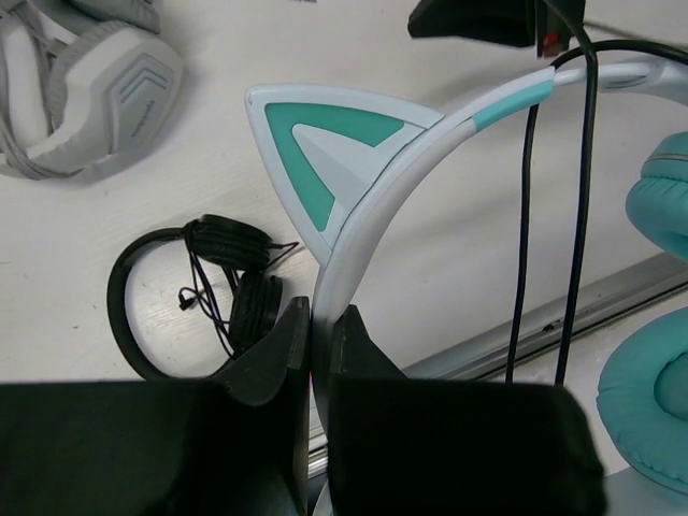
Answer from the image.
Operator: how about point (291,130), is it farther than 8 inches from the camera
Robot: no
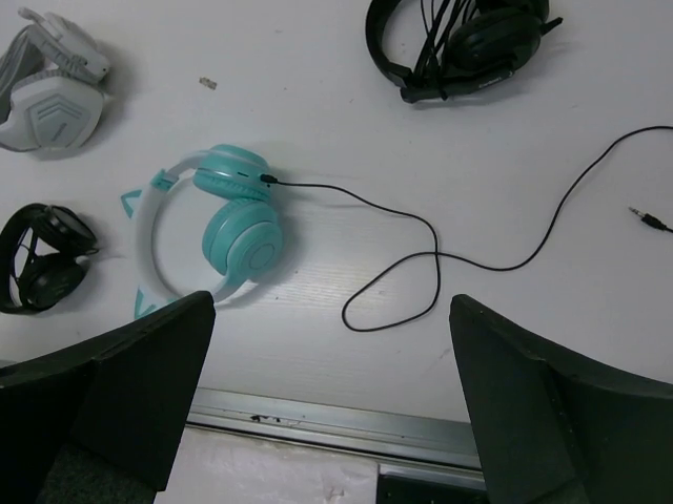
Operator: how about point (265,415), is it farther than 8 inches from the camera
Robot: yes
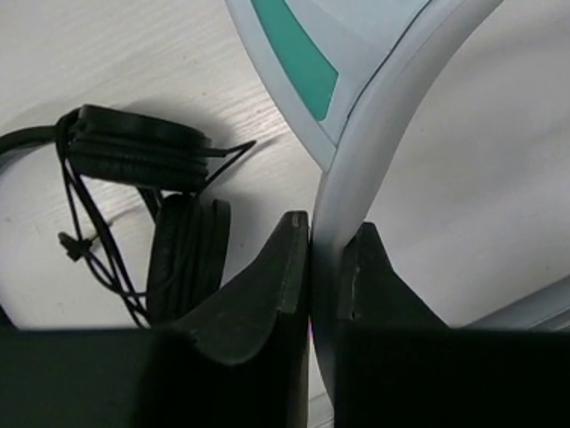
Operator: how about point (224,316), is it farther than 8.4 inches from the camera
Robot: no
